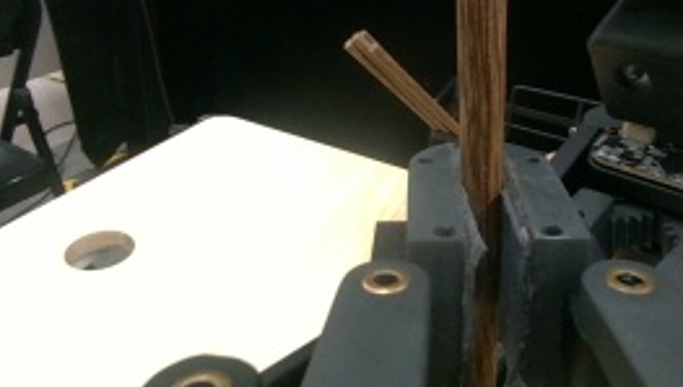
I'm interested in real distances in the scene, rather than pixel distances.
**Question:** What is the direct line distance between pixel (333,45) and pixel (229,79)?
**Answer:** 35.8 cm.

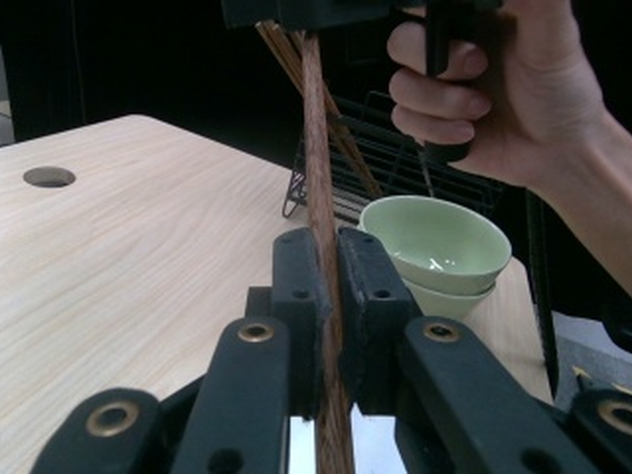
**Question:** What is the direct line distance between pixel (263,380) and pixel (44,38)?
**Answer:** 156.1 cm.

